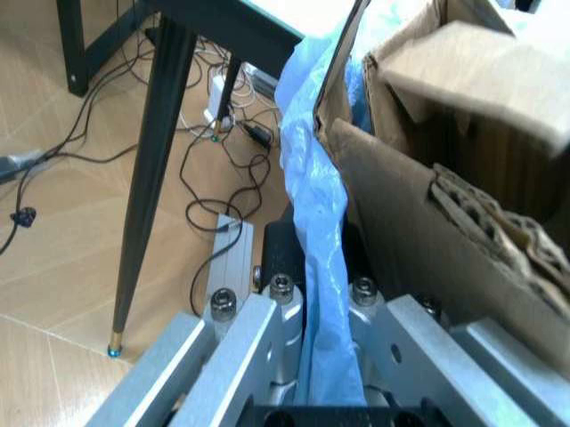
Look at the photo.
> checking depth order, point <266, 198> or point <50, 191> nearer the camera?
point <50, 191>
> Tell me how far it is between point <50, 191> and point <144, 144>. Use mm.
704 mm
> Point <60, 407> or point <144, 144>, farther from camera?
point <60, 407>
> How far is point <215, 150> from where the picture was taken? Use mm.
1243 mm
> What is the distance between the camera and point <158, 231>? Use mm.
957 mm
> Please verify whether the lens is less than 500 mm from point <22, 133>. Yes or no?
no
